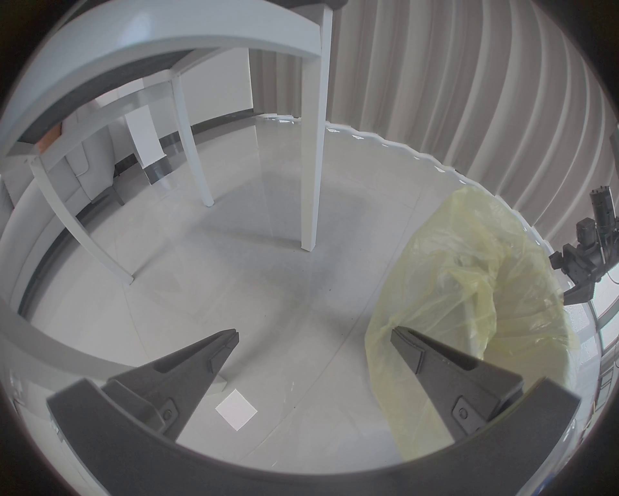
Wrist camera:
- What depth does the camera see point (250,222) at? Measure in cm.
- 44.2 cm.
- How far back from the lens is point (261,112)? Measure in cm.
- 143.2 cm.
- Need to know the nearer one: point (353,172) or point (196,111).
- Point (353,172).
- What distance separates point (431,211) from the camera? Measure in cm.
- 52.9 cm.
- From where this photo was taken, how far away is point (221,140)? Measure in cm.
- 93.5 cm.
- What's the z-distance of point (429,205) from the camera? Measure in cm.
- 55.4 cm.
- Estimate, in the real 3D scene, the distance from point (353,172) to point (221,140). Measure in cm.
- 92.9 cm.
